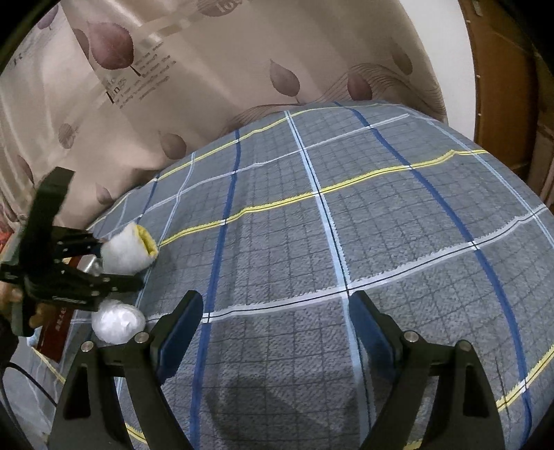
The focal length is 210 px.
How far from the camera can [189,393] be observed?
0.10 meters

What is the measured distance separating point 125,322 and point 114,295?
0.11 meters

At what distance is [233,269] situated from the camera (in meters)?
0.17

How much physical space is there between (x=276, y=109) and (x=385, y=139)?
0.834ft

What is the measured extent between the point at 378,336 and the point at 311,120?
1.102ft

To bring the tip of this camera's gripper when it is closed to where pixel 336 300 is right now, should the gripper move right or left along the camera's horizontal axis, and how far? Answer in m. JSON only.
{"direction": "right", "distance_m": 0.037}

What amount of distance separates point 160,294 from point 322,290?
15.5cm

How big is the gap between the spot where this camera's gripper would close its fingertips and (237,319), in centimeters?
3.8

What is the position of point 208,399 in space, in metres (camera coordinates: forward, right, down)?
(0.099, -0.043, 0.103)

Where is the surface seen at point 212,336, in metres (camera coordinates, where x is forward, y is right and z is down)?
(0.134, -0.045, 0.072)

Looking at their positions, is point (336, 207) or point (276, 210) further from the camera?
point (276, 210)

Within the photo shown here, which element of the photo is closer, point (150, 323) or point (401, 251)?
point (401, 251)

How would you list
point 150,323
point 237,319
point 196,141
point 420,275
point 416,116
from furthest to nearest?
point 196,141
point 416,116
point 150,323
point 237,319
point 420,275

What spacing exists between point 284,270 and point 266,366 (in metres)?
0.07

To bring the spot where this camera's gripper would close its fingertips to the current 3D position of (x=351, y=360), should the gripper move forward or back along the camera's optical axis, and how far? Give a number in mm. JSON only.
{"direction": "back", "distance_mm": 34}

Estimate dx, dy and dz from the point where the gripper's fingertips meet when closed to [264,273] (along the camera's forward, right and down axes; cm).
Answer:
(3.1, -1.1, -0.7)

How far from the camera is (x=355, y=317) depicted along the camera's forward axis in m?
0.10

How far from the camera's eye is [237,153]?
342 millimetres

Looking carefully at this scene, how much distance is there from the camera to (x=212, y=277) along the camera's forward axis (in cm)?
17.6

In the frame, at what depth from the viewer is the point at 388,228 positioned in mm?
145

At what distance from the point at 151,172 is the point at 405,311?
532 mm

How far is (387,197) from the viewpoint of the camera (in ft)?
0.55

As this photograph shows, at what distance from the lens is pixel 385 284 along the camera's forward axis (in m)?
0.12

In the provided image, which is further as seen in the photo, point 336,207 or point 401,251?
point 336,207

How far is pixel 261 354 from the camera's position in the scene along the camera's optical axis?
0.12 meters

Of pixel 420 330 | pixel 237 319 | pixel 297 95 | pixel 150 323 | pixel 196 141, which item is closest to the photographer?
pixel 420 330

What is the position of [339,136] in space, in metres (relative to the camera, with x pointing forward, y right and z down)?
(0.262, 0.087, -0.135)
